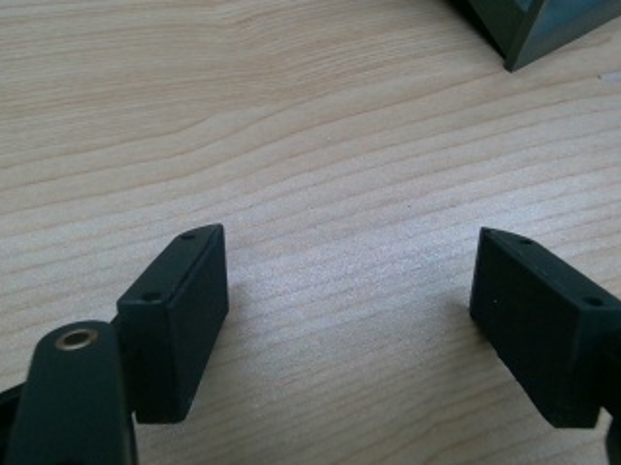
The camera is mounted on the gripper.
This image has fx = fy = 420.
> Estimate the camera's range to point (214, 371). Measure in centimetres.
10.2
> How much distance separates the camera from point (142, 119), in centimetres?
14.1
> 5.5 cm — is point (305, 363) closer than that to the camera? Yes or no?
no
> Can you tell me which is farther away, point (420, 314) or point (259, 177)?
point (259, 177)
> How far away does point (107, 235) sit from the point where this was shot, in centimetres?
11.9
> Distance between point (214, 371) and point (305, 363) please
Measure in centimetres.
2.2
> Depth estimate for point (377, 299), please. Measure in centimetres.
11.1
